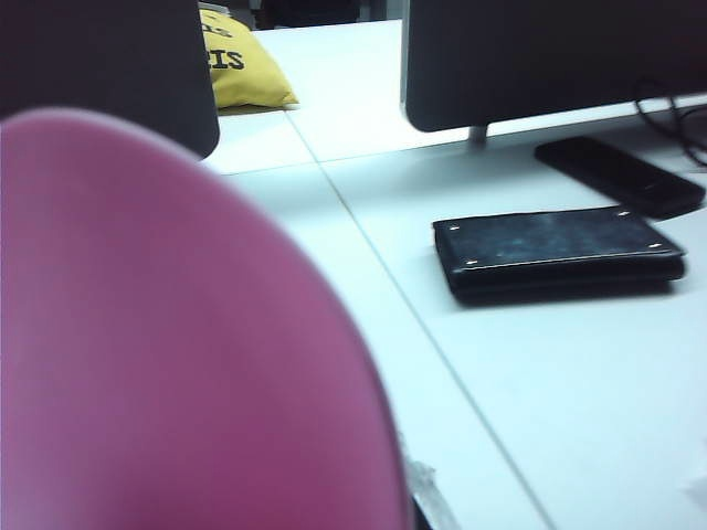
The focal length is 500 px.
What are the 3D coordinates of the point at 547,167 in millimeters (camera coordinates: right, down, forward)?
(203, -104, 547)

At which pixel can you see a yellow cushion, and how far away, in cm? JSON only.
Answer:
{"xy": [241, 67], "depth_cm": 68.0}

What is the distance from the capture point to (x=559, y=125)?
64.5 centimetres

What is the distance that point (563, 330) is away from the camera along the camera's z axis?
0.339 meters

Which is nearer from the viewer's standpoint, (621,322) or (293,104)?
(621,322)

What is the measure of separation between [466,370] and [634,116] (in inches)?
20.63

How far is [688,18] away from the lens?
1.945 feet

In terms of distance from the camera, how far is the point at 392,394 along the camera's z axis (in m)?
0.298

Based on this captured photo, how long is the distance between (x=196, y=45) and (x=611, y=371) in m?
0.421

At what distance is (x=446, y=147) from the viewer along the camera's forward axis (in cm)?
59.8

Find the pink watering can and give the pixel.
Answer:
(167, 330)

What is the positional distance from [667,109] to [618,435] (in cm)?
56.6

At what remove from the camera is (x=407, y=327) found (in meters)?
0.344

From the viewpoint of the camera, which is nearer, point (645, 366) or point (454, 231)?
point (645, 366)

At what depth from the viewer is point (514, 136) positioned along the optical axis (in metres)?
0.623

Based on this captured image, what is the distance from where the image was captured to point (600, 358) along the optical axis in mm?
319

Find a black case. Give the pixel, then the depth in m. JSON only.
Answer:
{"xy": [558, 253], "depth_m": 0.363}

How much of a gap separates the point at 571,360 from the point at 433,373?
8.8 centimetres

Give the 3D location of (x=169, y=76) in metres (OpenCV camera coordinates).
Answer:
(-0.172, -0.169, 0.456)
